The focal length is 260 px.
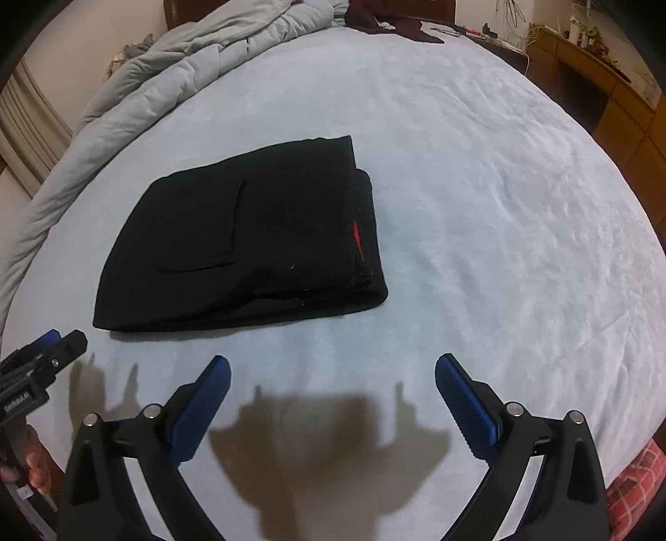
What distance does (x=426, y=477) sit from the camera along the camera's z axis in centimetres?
14.2

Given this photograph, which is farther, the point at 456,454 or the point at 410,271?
the point at 410,271

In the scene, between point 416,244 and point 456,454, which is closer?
point 456,454

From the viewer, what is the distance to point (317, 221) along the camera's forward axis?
0.618 ft

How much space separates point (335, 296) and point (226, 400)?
0.416 ft

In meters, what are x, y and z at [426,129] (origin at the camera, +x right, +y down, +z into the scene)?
(0.144, -0.230, 0.315)

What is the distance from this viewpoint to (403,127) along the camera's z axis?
324 mm

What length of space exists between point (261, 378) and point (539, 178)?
0.415 metres

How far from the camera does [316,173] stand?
0.210m

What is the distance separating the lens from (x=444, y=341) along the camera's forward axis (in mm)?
188

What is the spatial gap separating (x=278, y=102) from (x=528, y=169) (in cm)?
46.8

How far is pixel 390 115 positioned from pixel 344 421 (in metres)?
0.420

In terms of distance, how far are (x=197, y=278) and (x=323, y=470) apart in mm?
183

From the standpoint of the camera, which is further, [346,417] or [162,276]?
[162,276]

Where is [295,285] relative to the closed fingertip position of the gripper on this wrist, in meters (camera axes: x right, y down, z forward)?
(-0.026, -0.034, 0.047)

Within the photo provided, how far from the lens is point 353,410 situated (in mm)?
175

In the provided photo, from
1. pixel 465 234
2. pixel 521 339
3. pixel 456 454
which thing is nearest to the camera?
pixel 456 454

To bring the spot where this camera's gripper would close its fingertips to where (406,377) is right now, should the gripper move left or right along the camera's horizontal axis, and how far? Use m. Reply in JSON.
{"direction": "right", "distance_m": 0.057}

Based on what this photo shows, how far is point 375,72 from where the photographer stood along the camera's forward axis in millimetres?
441

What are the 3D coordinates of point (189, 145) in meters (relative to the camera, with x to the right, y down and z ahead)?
(-0.275, -0.267, 0.392)

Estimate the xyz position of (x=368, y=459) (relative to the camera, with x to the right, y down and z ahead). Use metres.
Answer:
(0.028, 0.130, 0.156)

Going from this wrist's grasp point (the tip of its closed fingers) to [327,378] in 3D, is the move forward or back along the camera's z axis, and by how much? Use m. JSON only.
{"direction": "forward", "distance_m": 0.059}

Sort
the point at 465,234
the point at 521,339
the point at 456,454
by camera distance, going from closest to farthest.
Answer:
the point at 456,454 < the point at 521,339 < the point at 465,234

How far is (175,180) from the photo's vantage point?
0.259 m

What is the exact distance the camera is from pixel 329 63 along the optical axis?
49.2 centimetres

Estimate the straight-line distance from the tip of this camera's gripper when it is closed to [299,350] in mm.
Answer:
79

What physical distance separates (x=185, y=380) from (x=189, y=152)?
399mm
